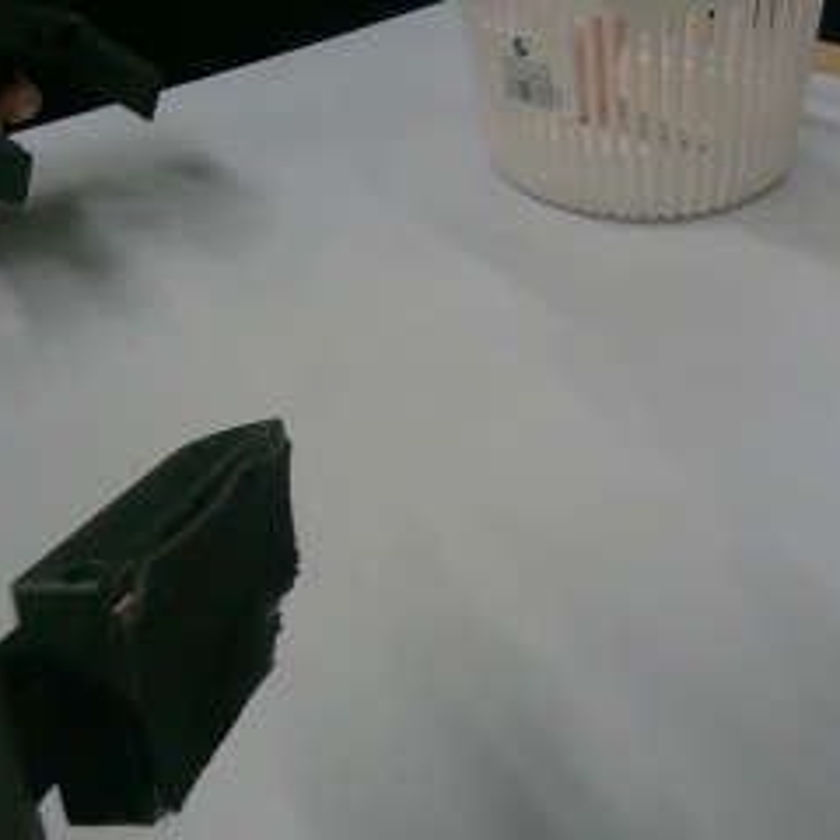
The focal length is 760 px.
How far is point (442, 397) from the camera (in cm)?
25.1
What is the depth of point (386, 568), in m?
0.201
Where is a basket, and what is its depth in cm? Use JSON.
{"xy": [649, 92], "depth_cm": 28.4}
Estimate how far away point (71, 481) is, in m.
0.239
